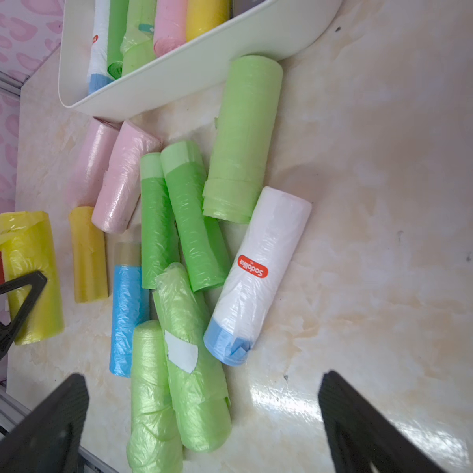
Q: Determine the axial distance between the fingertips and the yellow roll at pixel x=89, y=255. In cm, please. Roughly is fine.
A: 26
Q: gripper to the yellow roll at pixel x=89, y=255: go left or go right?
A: left
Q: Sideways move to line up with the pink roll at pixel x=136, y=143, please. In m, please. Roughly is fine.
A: 0.08 to the left
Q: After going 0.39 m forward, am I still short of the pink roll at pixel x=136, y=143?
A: No.
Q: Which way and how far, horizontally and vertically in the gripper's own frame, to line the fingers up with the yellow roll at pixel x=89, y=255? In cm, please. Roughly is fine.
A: 15 to the left, 10 down
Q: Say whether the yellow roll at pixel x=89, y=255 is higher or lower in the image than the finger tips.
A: Higher.
